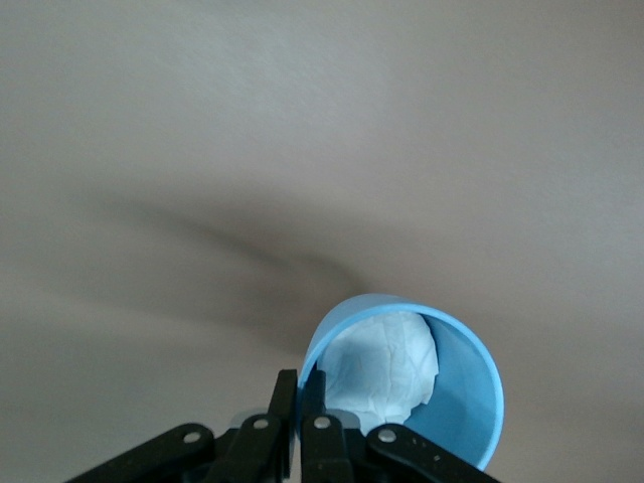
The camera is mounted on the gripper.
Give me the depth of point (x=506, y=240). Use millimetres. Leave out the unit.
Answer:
307
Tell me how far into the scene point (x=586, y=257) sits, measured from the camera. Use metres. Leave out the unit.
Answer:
0.320
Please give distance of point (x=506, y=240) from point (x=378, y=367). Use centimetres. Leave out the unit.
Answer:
16.9
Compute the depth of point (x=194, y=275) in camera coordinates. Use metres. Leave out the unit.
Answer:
0.284
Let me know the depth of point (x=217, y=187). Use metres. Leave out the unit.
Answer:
0.270
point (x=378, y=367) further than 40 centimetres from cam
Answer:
No
